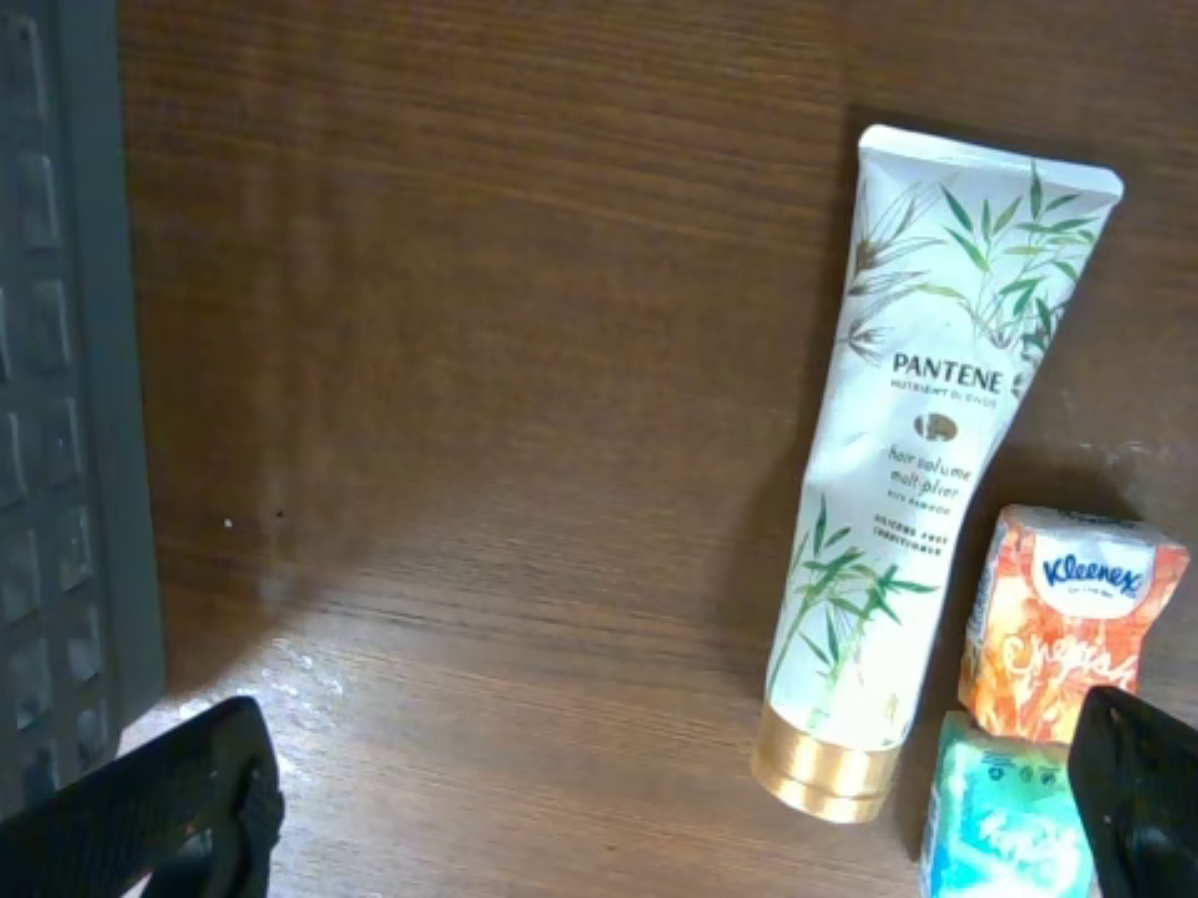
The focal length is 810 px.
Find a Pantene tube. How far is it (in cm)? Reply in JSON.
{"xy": [979, 220], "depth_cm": 23.4}
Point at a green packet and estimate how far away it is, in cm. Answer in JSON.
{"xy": [1007, 849], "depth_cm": 27.4}
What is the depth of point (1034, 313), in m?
0.232
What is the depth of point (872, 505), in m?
0.247
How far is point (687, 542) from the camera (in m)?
0.293
